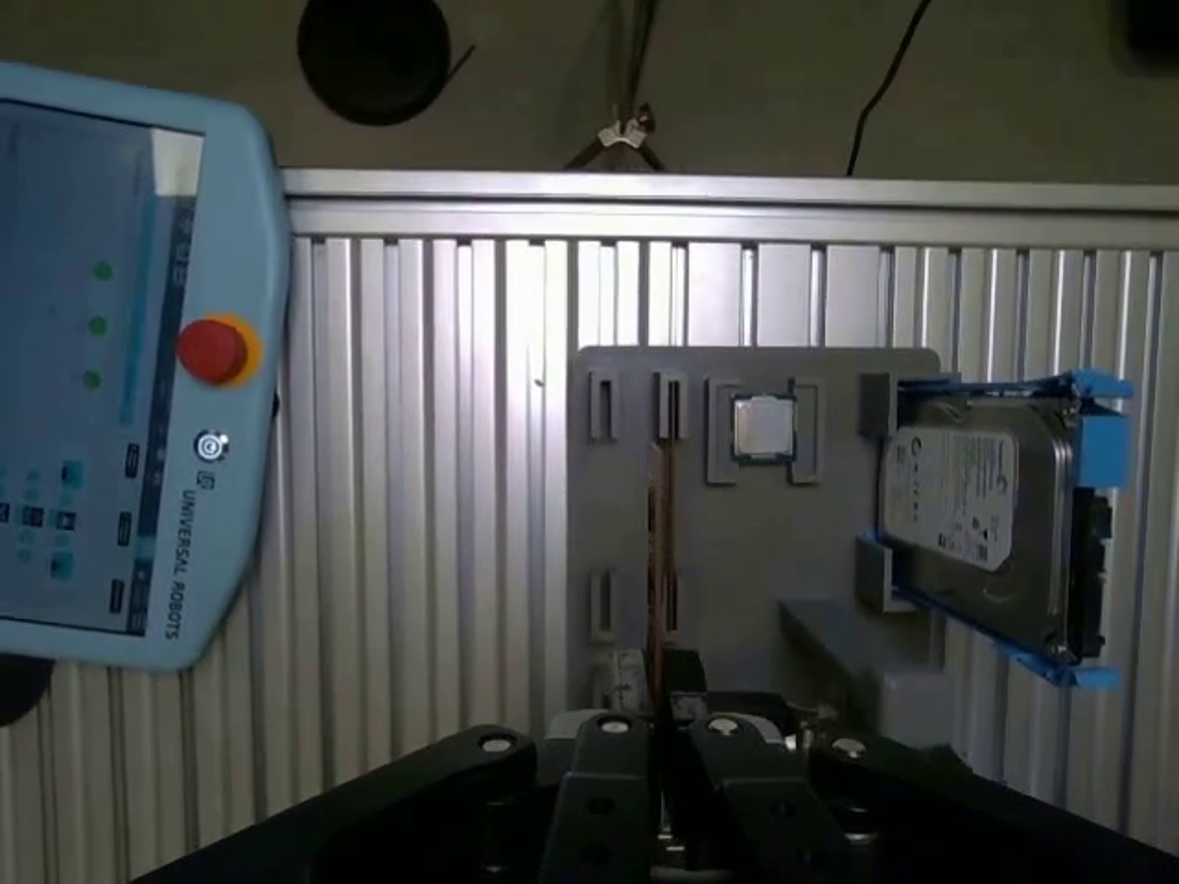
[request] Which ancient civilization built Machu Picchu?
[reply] Machu Picchu was built by the Inca civilization.
[request] What gripper opening do I need for the square processor chip seen at (759, 430)? I need it in metres.
[reply] 0.033 meters, roughly.
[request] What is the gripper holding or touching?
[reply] The gripper is holding a thin, flat board seen edge-on between its fingers.
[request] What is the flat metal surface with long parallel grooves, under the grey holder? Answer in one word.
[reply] Table
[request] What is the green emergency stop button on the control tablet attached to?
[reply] The emergency stop button is actually red, and it is mounted on the light blue frame of the control tablet.
